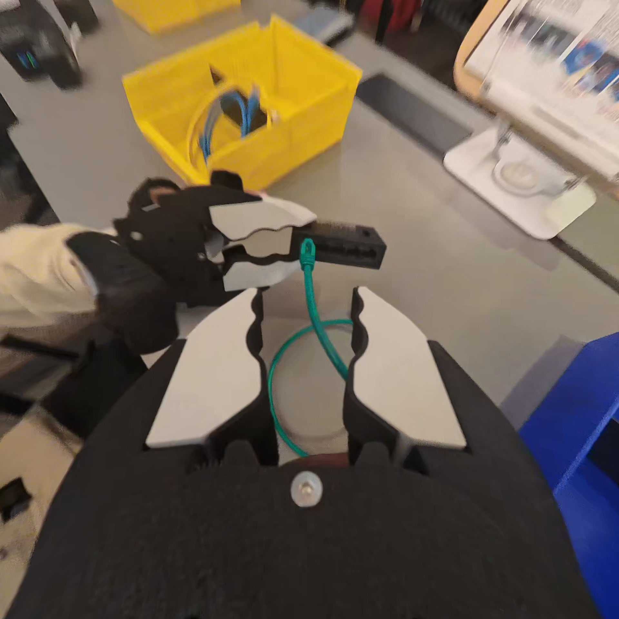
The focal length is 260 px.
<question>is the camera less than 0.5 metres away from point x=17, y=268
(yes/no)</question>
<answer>yes</answer>
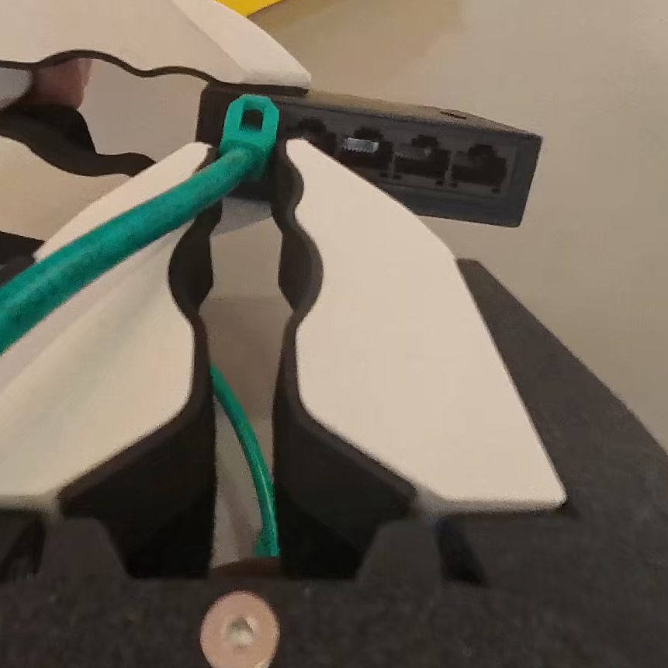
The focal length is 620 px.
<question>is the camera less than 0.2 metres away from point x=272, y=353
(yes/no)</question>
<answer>no</answer>
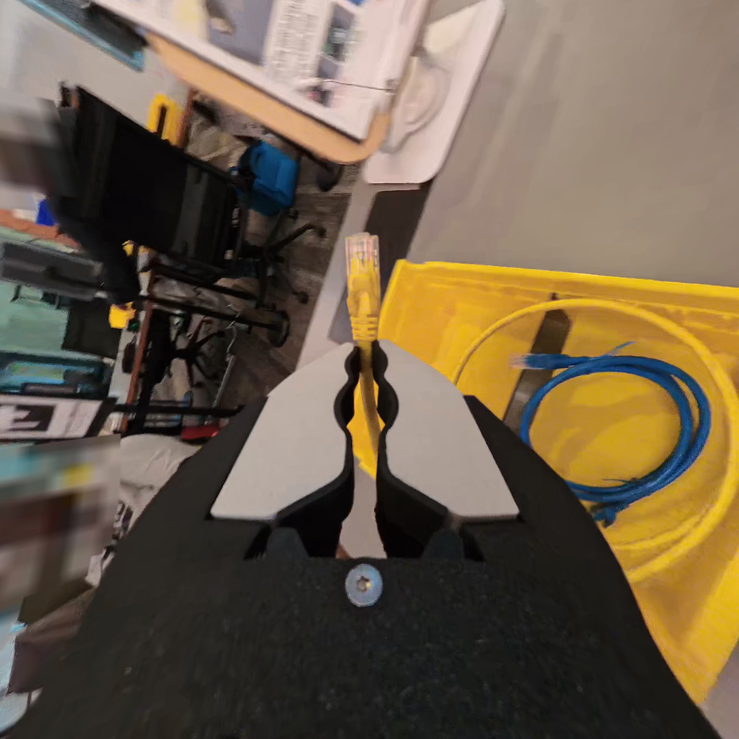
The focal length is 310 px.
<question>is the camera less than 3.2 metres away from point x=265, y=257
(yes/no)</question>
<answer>yes</answer>
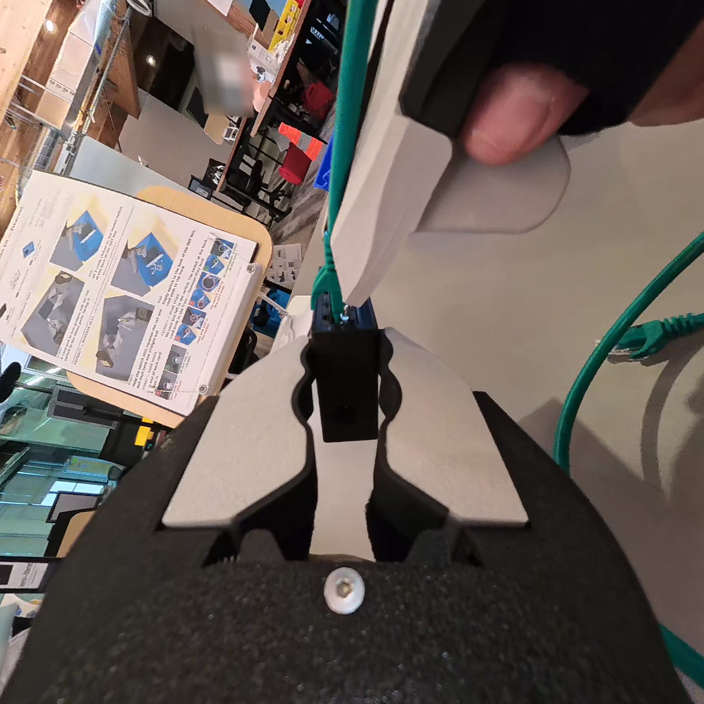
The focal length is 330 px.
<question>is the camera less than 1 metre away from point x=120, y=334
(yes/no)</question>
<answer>yes</answer>
